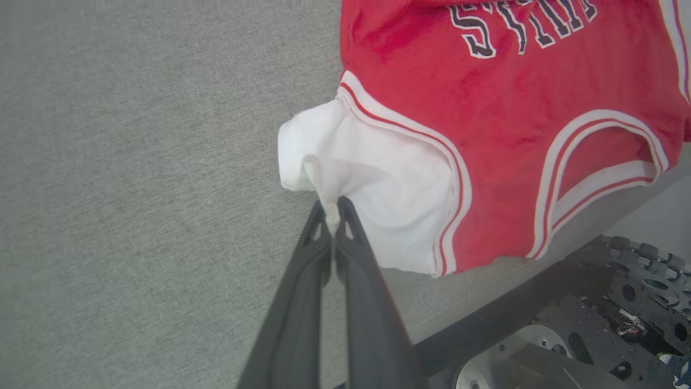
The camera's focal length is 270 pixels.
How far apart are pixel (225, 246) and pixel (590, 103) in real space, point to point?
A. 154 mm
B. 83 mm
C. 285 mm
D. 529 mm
C. 285 mm
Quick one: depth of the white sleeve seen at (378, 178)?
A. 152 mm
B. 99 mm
A. 152 mm
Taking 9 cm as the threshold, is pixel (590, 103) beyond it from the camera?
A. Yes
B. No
A. Yes
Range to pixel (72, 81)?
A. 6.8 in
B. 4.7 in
A. 6.8 in
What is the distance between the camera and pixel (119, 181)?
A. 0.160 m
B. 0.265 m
A. 0.160 m
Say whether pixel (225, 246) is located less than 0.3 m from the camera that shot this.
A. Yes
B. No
A. Yes
